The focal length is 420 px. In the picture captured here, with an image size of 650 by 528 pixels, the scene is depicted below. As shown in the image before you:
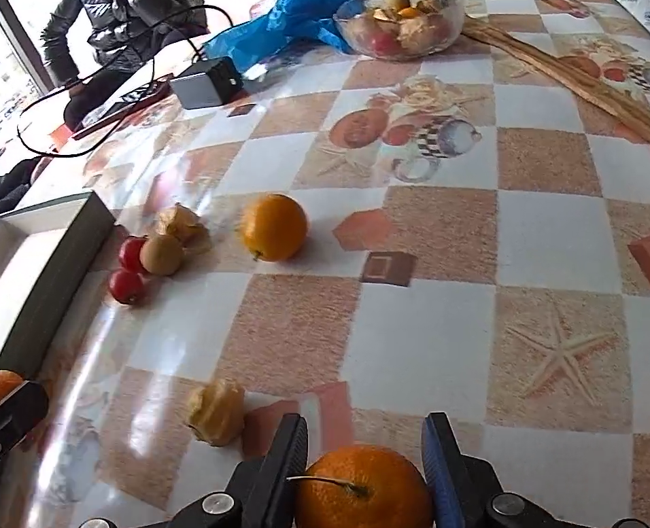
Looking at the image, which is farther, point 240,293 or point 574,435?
point 240,293

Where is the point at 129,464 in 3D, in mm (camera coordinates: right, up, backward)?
(-100, -96, -176)

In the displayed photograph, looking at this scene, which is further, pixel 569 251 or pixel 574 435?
pixel 569 251

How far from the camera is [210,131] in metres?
0.362

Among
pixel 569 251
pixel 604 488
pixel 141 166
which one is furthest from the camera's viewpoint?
pixel 141 166

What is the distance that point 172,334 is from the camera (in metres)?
0.220

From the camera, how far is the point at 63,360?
0.236 metres

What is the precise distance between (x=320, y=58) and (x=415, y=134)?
203 millimetres

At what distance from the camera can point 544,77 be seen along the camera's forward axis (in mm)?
287

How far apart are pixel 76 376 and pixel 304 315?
6.10 inches

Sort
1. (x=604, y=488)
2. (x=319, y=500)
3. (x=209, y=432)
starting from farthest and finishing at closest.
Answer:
(x=209, y=432) > (x=604, y=488) > (x=319, y=500)

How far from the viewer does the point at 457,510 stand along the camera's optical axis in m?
0.068

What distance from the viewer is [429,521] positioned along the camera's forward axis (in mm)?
87

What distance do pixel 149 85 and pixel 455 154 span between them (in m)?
0.453

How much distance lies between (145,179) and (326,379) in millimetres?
265

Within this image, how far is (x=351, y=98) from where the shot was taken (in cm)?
32.6

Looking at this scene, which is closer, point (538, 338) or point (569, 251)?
point (538, 338)

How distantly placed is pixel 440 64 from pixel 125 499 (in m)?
0.390

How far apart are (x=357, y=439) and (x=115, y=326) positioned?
0.560 feet

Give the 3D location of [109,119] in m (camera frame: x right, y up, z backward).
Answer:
(-0.297, 0.204, -0.499)

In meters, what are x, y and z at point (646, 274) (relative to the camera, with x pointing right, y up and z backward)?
(0.153, 0.000, -0.158)

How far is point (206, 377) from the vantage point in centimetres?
19.5

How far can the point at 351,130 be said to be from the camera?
11.58 inches
